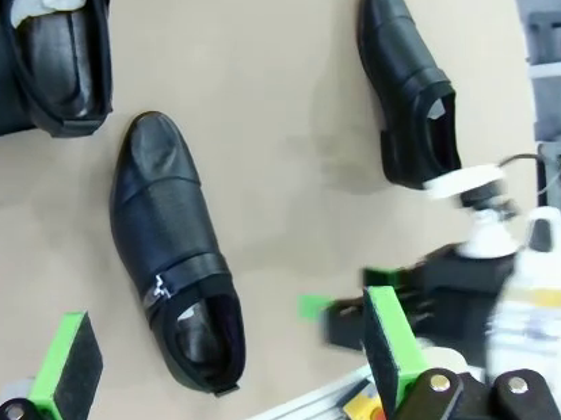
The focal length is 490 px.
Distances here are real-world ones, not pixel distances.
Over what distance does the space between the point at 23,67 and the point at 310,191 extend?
367 millimetres

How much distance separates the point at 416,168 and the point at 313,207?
13.2 cm

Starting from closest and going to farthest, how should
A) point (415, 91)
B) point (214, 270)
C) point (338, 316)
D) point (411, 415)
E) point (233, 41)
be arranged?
point (411, 415) < point (338, 316) < point (214, 270) < point (233, 41) < point (415, 91)

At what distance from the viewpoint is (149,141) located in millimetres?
437

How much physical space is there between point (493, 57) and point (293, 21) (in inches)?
15.46

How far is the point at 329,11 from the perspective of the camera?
0.56 m

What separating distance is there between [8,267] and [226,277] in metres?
0.21

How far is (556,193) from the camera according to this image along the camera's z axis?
2.40m

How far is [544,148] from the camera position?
7.831 feet

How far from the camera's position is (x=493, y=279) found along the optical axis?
0.31 metres

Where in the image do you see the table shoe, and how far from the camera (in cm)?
(175, 233), 43.2 cm

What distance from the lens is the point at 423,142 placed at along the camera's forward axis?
56.0 cm

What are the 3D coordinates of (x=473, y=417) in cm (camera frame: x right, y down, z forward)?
(4.1, 4.4, 9.2)

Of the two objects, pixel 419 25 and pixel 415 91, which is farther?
pixel 419 25

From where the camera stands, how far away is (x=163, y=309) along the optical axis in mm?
418

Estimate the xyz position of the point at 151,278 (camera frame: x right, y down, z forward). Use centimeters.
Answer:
(-11.4, 6.2, 42.8)

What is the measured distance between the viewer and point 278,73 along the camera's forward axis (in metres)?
0.53
